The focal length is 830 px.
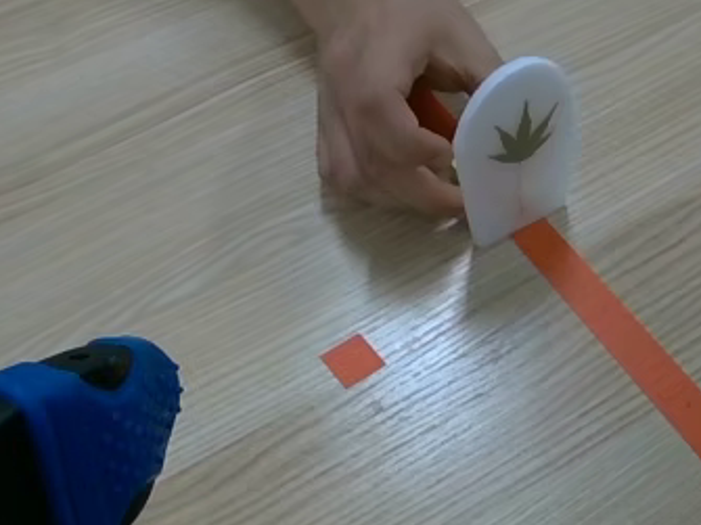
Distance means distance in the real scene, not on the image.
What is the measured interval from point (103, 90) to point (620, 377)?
30.6cm

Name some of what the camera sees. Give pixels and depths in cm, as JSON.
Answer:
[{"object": "small leaf card", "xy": [515, 153], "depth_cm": 33.8}, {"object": "worktop", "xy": [164, 178], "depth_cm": 41.8}]

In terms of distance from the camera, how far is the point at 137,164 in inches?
16.75

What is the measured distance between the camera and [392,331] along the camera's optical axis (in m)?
0.35

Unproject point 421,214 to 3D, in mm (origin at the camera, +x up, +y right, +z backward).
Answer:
(22, 34, -386)

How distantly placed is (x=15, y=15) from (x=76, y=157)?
124 mm

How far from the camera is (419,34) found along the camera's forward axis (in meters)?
0.36

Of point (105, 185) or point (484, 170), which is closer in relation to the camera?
point (484, 170)

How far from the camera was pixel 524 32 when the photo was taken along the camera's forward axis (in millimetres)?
447

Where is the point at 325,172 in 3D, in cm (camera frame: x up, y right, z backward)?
(4.1, -1.1, -39.0)

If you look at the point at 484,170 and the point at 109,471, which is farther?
the point at 484,170

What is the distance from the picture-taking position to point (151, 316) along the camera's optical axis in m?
0.37

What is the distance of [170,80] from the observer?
45.6 cm

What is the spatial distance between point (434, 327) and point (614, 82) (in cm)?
16.9

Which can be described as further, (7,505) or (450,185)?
(450,185)

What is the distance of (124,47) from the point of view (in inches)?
18.69

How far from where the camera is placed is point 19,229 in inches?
16.16
